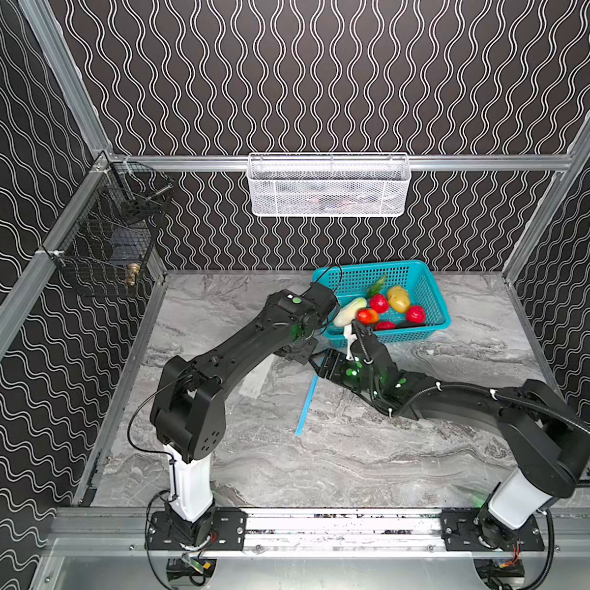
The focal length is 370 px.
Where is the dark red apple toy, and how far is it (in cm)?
(379, 304), 107.9 cm
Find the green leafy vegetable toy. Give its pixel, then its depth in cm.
(375, 289), 111.6 cm
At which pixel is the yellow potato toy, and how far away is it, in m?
(398, 298), 1.103 m
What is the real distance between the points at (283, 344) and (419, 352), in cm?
55.8
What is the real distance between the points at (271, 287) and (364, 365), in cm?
59.8
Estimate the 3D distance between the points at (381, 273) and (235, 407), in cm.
57.5
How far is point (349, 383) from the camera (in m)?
0.767
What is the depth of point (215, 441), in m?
0.527
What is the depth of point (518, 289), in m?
1.241
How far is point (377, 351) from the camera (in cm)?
67.2
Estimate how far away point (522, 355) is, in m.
1.031
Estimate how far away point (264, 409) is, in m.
0.935
